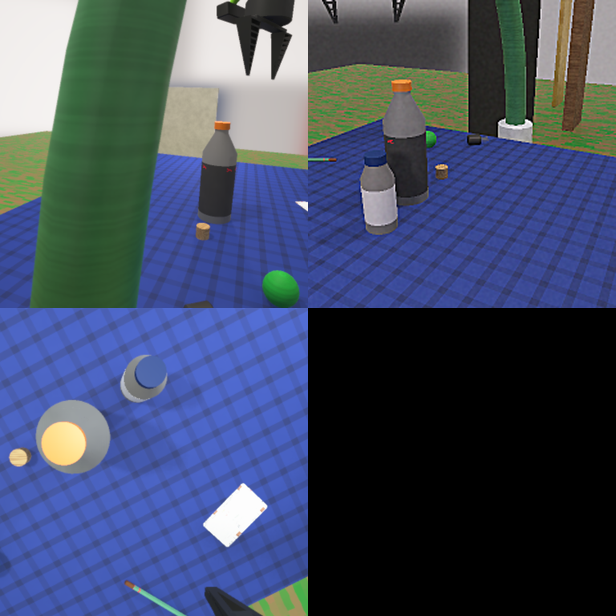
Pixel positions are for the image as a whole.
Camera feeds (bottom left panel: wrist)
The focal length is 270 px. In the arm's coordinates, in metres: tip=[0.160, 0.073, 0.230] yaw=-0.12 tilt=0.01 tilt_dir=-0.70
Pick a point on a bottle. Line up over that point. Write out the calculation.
Bottle: pixel (72, 438)
Going straight down, the gripper lands at: (102, 468)
Gap right in the image ≈ -0.019 m
Gap up in the image ≈ 0.058 m
Image right, in the arm's axes = (cos(yaw), sin(yaw)) = (cos(-0.12), sin(-0.12)) = (0.993, -0.120)
Image up, in the arm's axes = (-sin(yaw), cos(yaw)) = (0.120, 0.993)
Move = gap right * image right + gap up * image up = -0.019 * (0.993, -0.120) + 0.058 * (0.120, 0.993) = (-0.012, 0.060) m
New position = tip + move = (0.160, 0.073) + (-0.012, 0.060) = (0.148, 0.133) m
Distance to move = sqrt((-0.012)^2 + 0.060^2) = 0.061 m
Lined up before moving (within 0.02 m)? 0.061 >= 0.02, so no
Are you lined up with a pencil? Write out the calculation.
Pencil: pixel (161, 603)
Going straight down, the gripper lands at: (102, 468)
Gap right in the image ≈ 0.091 m
Gap up in the image ≈ -0.208 m
Image right, in the arm's axes = (cos(yaw), sin(yaw)) = (cos(-0.12), sin(-0.12)) = (0.993, -0.120)
Image up, in the arm's axes = (-sin(yaw), cos(yaw)) = (0.120, 0.993)
Move = gap right * image right + gap up * image up = 0.091 * (0.993, -0.120) + (-0.208) * (0.120, 0.993) = (0.065, -0.217) m
New position = tip + move = (0.160, 0.073) + (0.065, -0.217) = (0.225, -0.144) m
Distance to move = sqrt(0.065^2 + (-0.217)^2) = 0.227 m
Lined up (within 0.02 m)? 0.227 >= 0.02, so no
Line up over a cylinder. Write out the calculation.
Cylinder: pixel (19, 457)
Going straight down, the gripper lands at: (102, 468)
Gap right in the image ≈ -0.109 m
Gap up in the image ≈ 0.019 m
Image right, in the arm's axes = (cos(yaw), sin(yaw)) = (cos(-0.12), sin(-0.12)) = (0.993, -0.120)
Image up, in the arm's axes = (-sin(yaw), cos(yaw)) = (0.120, 0.993)
Move = gap right * image right + gap up * image up = -0.109 * (0.993, -0.120) + 0.019 * (0.120, 0.993) = (-0.106, 0.032) m
New position = tip + move = (0.160, 0.073) + (-0.106, 0.032) = (0.054, 0.105) m
Distance to move = sqrt((-0.106)^2 + 0.032^2) = 0.111 m
Lined up before moving (within 0.02 m)? 0.111 >= 0.02, so no
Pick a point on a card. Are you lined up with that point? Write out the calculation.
Card: pixel (234, 515)
Going straight down, the gripper lands at: (102, 468)
Gap right in the image ≈ 0.199 m
Gap up in the image ≈ -0.071 m
Image right, in the arm's axes = (cos(yaw), sin(yaw)) = (cos(-0.12), sin(-0.12)) = (0.993, -0.120)
Image up, in the arm's axes = (-sin(yaw), cos(yaw)) = (0.120, 0.993)
Move = gap right * image right + gap up * image up = 0.199 * (0.993, -0.120) + (-0.071) * (0.120, 0.993) = (0.189, -0.094) m
New position = tip + move = (0.160, 0.073) + (0.189, -0.094) = (0.349, -0.021) m
Distance to move = sqrt(0.189^2 + (-0.094)^2) = 0.211 m
Lined up (within 0.02 m)? 0.211 >= 0.02, so no
